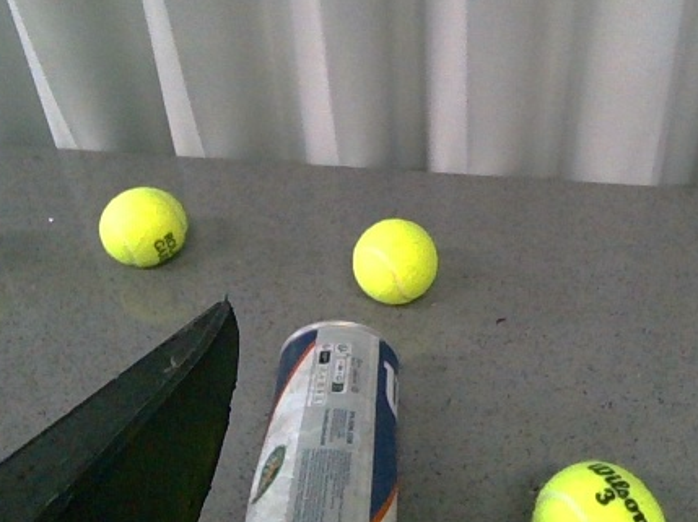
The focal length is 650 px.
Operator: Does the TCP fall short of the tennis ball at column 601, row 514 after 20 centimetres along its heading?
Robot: No
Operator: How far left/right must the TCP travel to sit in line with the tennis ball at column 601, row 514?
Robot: Right: 0.066 metres
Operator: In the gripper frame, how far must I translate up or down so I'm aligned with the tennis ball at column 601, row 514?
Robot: Down: 0.221 metres
